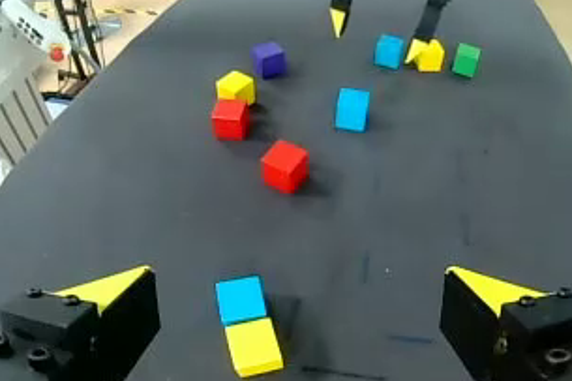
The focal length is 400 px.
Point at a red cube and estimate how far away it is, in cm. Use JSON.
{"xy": [287, 162], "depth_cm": 33.6}
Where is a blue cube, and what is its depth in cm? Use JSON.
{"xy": [240, 297], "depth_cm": 24.4}
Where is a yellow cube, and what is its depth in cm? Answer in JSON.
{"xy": [254, 346], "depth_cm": 22.0}
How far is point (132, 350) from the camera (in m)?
0.088
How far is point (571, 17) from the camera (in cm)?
252.5
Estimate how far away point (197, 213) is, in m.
0.330
